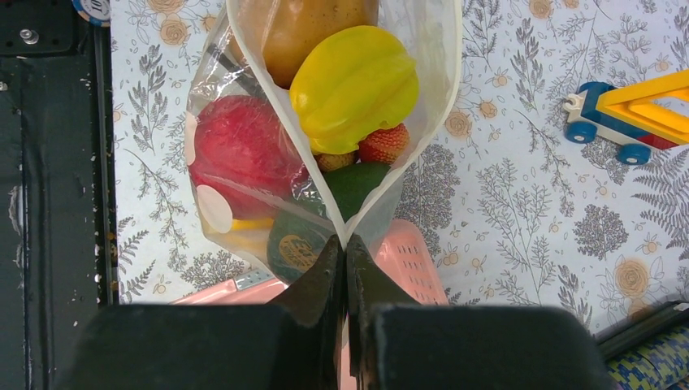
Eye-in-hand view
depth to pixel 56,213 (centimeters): 32.5
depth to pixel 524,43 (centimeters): 39.3
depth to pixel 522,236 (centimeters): 36.8
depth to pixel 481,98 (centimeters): 38.0
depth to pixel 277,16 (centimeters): 17.4
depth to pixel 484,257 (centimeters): 36.2
